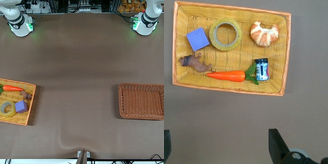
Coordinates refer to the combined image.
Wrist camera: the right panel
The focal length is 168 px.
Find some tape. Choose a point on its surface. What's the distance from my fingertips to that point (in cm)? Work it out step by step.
Where the fingertips would meet: at (220, 131), depth ≈ 16.4 cm
Tape: at (238, 35), depth ≈ 58.7 cm
Ahead = object depth − fingertip depth = 58.7 − 16.4 = 42.3 cm
Right of the fingertips ≈ 3.8 cm
Down from the fingertips ≈ -18.4 cm
Total distance = √(ahead² + right² + down²) = √(42.3² + 3.8² + (-18.4)²) = 46.3 cm
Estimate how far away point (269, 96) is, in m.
0.648
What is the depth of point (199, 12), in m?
0.595
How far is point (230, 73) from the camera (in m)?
0.607
